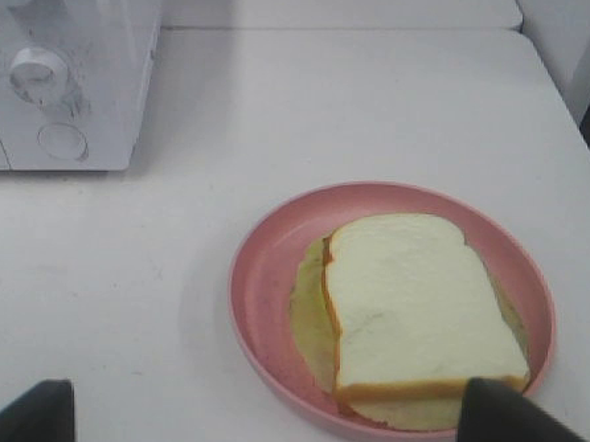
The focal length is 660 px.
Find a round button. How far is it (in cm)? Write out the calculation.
Location: (61, 140)
Endpoints: (38, 139), (87, 143)
Size in the image = √((87 - 38)² + (143 - 139)²) = 49 px
Physical size ≈ 3.6 cm
Depth = focal length × physical size / size in the image = 660 × 3.6 / 49 = 48.5 cm
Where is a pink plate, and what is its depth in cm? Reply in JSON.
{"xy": [263, 270], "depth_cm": 46.2}
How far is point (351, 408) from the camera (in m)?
0.378
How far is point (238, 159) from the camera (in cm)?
56.0
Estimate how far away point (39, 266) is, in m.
0.481
